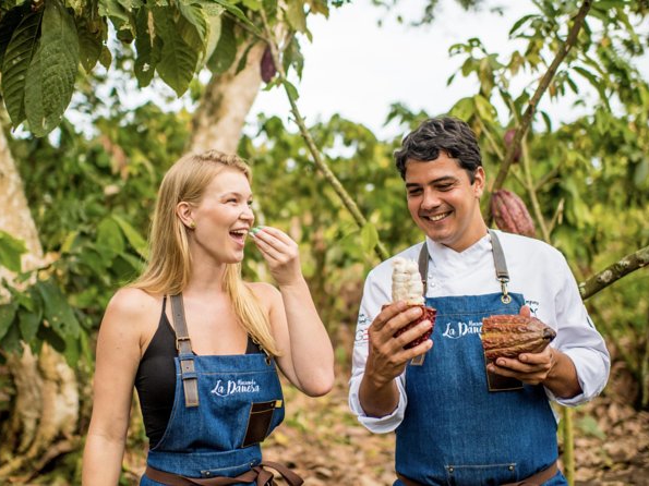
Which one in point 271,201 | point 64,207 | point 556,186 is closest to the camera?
point 556,186

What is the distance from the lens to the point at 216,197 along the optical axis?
1.93 meters

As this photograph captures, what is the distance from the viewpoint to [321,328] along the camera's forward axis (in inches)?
76.5

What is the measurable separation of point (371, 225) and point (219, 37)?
77 centimetres

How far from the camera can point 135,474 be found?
3746 millimetres

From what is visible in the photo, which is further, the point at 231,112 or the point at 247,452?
the point at 231,112

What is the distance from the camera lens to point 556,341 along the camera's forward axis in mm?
1838

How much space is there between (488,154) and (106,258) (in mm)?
1579

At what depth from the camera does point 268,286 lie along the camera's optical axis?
6.93 ft

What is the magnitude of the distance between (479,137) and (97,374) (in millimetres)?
1781

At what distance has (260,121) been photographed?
16.1 feet

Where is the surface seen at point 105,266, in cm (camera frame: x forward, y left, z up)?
(293, 88, -9)

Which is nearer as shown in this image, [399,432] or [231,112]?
[399,432]

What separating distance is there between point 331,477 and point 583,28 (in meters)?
2.63

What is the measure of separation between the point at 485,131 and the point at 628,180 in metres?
1.87

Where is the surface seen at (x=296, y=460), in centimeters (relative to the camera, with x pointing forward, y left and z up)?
(420, 16, -124)

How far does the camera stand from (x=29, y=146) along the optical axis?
177 inches

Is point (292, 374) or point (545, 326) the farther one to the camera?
point (292, 374)

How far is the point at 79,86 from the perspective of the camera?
474cm

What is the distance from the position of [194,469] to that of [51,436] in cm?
227

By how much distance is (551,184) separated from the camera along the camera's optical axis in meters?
3.24

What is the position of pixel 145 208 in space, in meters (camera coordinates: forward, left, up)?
(4.85, 1.18, 0.23)

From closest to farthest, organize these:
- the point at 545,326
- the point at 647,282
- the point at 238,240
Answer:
1. the point at 545,326
2. the point at 238,240
3. the point at 647,282
